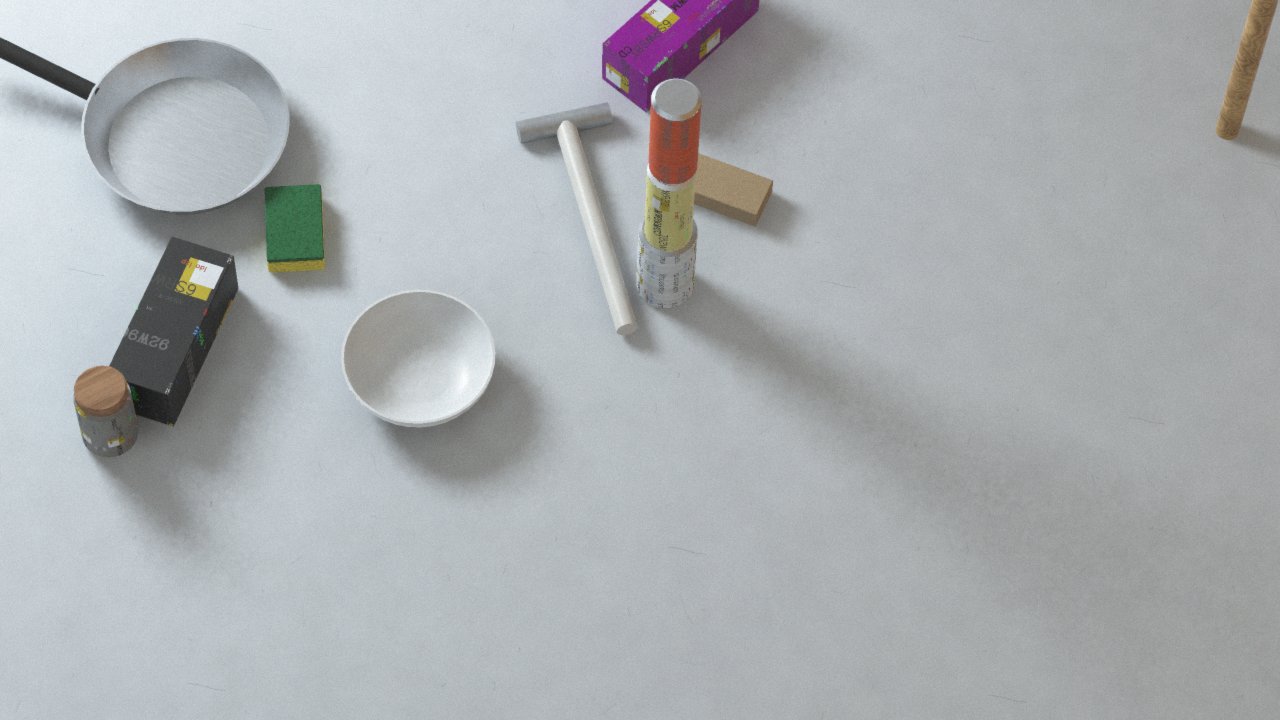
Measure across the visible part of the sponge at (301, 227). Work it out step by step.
Real size: about 6.4 cm
Edge pixels: (266, 229), (322, 227)
Apparent size = sqrt((322 - 266)^2 + (229 - 227)^2) = 56 px
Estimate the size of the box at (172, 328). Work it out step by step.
Real size: about 20.1 cm
Edge pixels: (135, 409), (210, 249)
Apparent size = sqrt((210 - 135)^2 + (409 - 249)^2) = 177 px
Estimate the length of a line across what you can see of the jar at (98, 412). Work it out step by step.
Real size: about 6.3 cm
Edge pixels: (77, 417), (133, 405)
Apparent size = sqrt((133 - 77)^2 + (417 - 405)^2) = 57 px
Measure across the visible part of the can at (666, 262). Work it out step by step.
Real size: about 6.5 cm
Edge pixels: (637, 261), (695, 264)
Apparent size = sqrt((695 - 637)^2 + (264 - 261)^2) = 58 px
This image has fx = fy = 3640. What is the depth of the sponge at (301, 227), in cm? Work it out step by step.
Depth = focal length * real size / apparent size = 3640 * 6.4 / 56 = 416.0 cm
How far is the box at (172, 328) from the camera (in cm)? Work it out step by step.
Depth = focal length * real size / apparent size = 3640 * 20.1 / 177 = 413.4 cm
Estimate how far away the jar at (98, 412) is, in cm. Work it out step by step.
Depth = focal length * real size / apparent size = 3640 * 6.3 / 57 = 402.3 cm
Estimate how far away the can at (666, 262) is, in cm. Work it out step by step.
Depth = focal length * real size / apparent size = 3640 * 6.5 / 58 = 407.9 cm
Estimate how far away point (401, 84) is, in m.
4.292
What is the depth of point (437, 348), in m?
4.110
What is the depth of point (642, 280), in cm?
411.6
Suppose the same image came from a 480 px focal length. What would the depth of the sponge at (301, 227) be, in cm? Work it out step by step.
Depth = focal length * real size / apparent size = 480 * 6.4 / 56 = 54.9 cm
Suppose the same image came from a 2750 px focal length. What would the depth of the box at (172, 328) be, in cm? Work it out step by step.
Depth = focal length * real size / apparent size = 2750 * 20.1 / 177 = 312.3 cm
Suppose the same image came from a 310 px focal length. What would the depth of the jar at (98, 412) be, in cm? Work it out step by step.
Depth = focal length * real size / apparent size = 310 * 6.3 / 57 = 34.3 cm
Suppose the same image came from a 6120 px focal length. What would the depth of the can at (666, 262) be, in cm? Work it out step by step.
Depth = focal length * real size / apparent size = 6120 * 6.5 / 58 = 685.9 cm
